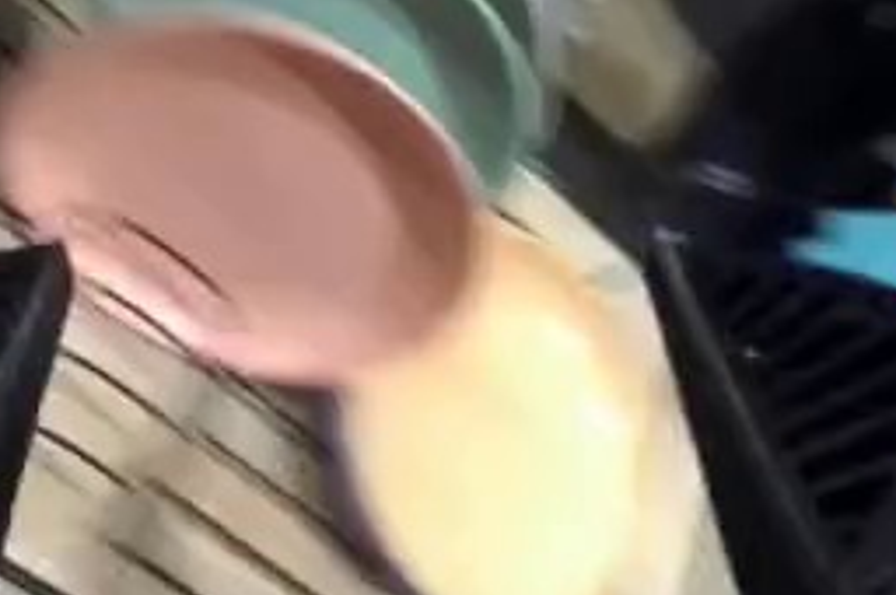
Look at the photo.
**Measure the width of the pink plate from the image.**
Approx. 16.9 cm

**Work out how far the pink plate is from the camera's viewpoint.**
Approx. 45.9 cm

